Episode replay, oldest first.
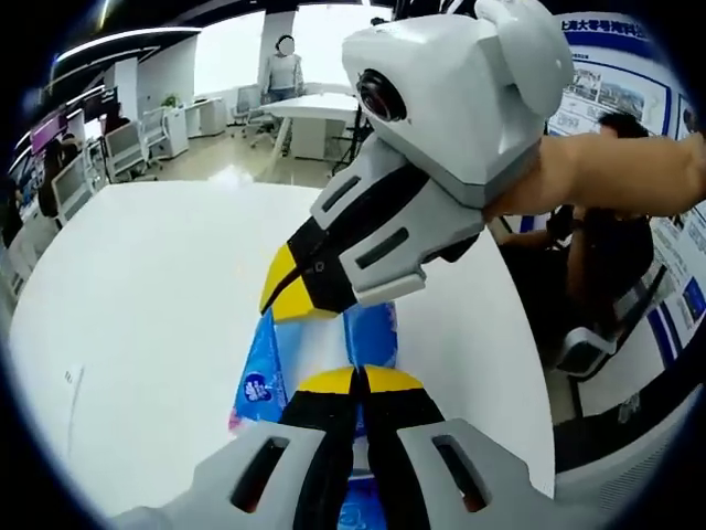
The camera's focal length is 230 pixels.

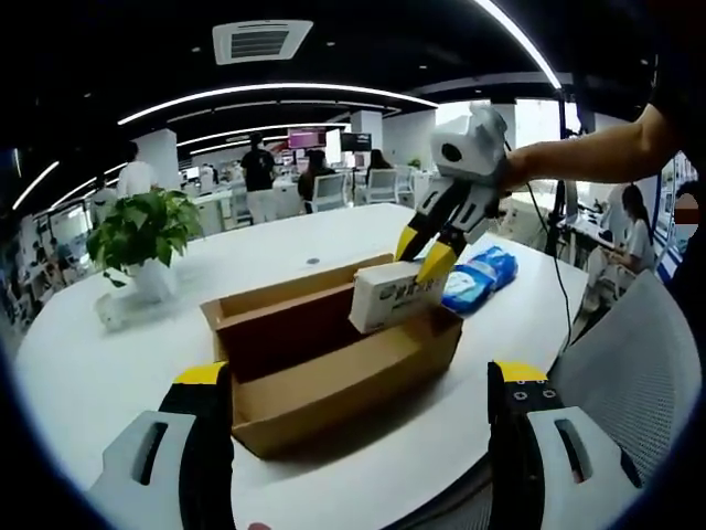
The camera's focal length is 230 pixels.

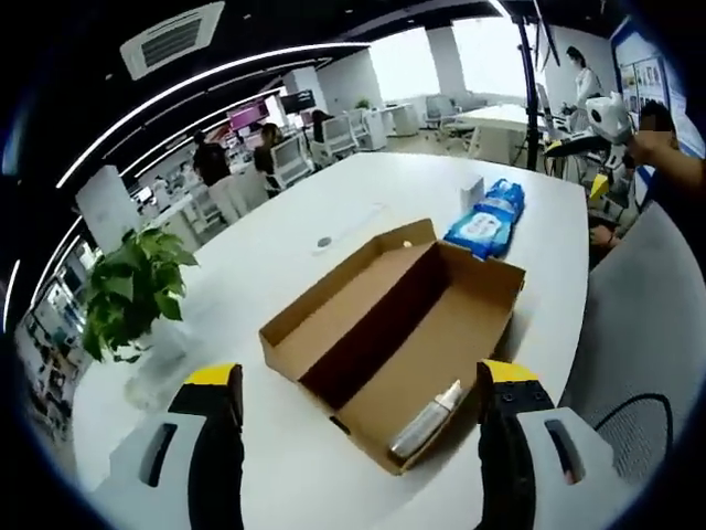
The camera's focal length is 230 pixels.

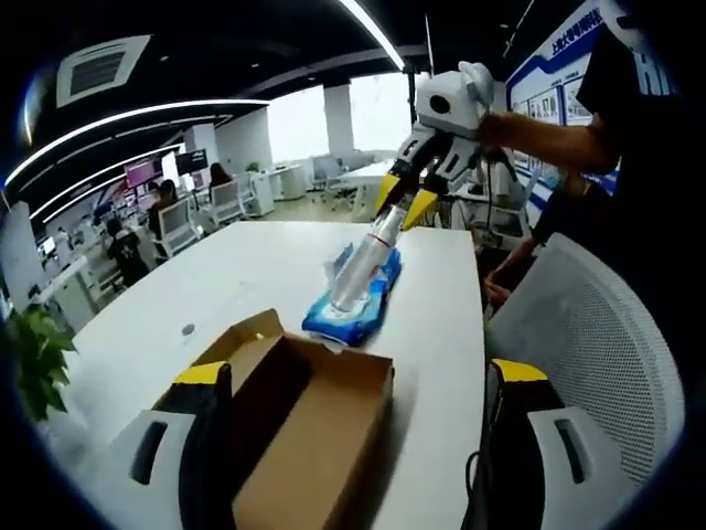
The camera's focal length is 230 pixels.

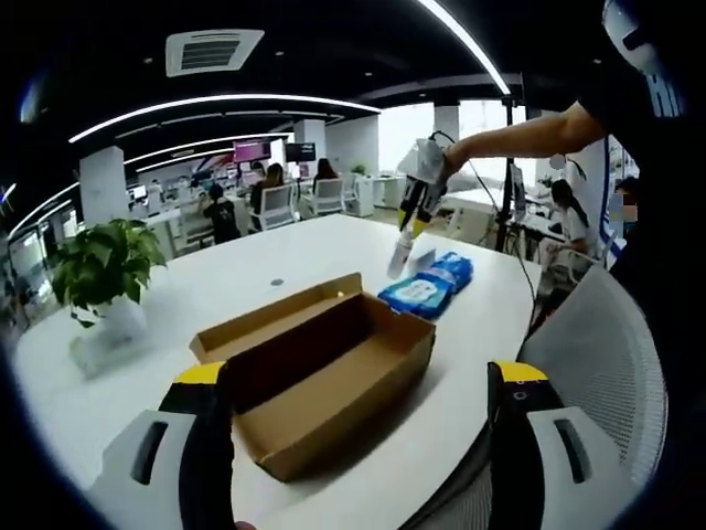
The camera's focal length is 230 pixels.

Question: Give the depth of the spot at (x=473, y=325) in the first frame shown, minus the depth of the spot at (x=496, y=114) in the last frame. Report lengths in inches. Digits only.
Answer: -129.0

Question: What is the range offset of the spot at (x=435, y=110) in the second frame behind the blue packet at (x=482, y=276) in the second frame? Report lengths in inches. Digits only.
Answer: 179.4

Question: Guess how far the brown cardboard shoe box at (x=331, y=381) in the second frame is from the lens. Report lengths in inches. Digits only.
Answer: 11.5

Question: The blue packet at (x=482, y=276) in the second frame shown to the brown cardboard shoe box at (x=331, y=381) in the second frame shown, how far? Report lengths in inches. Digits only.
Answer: 15.0

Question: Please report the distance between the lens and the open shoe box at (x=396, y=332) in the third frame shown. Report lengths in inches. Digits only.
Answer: 13.3

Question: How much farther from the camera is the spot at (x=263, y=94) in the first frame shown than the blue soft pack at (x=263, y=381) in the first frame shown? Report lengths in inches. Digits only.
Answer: 103.6

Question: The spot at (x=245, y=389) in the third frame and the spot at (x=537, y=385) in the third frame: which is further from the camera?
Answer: spot at (x=245, y=389) in the third frame

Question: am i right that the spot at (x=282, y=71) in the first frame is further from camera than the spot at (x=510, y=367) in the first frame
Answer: yes

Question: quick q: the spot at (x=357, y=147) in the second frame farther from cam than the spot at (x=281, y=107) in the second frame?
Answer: no

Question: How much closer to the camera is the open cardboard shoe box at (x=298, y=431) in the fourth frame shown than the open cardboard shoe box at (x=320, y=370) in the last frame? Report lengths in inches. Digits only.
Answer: 4.3

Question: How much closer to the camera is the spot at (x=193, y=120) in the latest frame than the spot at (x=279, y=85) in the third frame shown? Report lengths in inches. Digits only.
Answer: 63.0

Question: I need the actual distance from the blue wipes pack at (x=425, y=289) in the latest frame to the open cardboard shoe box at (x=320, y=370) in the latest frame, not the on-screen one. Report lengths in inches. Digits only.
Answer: 11.4

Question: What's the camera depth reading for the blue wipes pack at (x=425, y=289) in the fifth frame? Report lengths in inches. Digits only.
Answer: 20.2

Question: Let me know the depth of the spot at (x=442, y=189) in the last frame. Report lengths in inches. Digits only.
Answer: 16.2

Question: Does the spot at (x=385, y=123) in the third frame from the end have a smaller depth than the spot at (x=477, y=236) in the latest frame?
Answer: no

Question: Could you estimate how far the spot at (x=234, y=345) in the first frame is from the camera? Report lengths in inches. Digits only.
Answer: 7.4

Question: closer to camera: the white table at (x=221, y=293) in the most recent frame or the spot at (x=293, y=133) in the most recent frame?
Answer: white table at (x=221, y=293) in the most recent frame

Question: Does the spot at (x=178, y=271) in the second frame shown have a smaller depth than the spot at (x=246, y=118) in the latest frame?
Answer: yes

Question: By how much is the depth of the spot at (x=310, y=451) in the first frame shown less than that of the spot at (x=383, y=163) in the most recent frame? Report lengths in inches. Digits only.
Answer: 224.2

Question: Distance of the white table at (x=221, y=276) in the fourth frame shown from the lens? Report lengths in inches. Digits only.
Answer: 24.8

